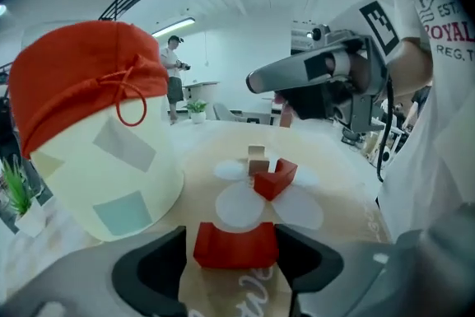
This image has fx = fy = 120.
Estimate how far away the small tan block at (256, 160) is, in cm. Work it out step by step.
Actual size ≈ 3.2 cm
Opposite edges: (247, 160), (268, 160)
Apparent size = 268 - 247 = 21 px
Distance from the camera = focal length × actual size / apparent size = 120 × 3.2 / 21 = 18.3 cm
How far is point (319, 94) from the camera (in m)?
0.125
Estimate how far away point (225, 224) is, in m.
0.127
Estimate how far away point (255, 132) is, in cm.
38.2
